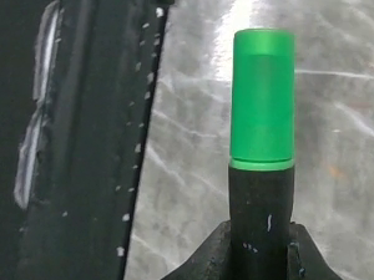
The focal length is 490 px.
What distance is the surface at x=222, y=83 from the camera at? 284 mm
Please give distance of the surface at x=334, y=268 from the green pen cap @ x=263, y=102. 183 mm
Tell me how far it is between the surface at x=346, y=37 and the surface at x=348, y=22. 9 mm
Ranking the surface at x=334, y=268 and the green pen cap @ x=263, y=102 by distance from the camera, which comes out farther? the surface at x=334, y=268
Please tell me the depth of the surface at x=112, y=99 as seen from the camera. 299 mm
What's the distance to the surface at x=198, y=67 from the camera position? 288 mm
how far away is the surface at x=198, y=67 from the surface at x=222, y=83 17 mm
